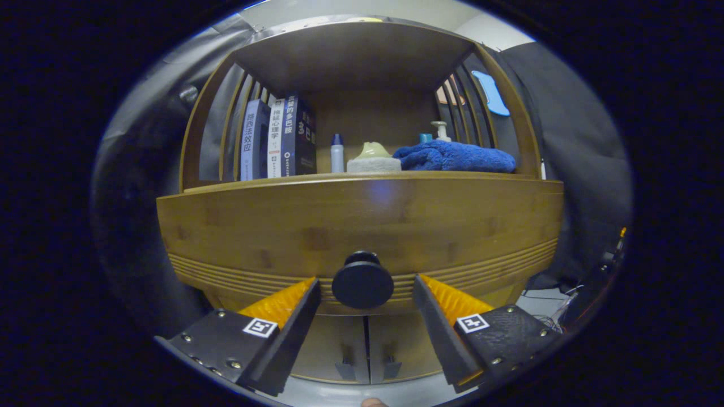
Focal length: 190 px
- Estimate the distance between the camera and the folded blue towel located at column 455, row 157. [mm]
- 208 mm
- I'd like to know the distance between the surface at column 239, row 167 and the folded blue towel located at column 455, row 157. [mm]
- 408 mm
- Please tell me the depth of the surface at column 426, row 143 as seen from the camera. [mm]
- 245 mm
- Depth reading at the pump bottle located at column 440, row 131? [mm]
- 438 mm
- How far is the surface at column 372, row 140 from where the picture was taken? [mm]
- 522 mm
- what depth is the small bottle located at column 337, row 153 at
[mm]
- 424 mm
- Depth reading at the surface at column 465, row 146? [mm]
- 216 mm
- Depth of the surface at column 431, row 125 from the viewer? [mm]
- 520 mm
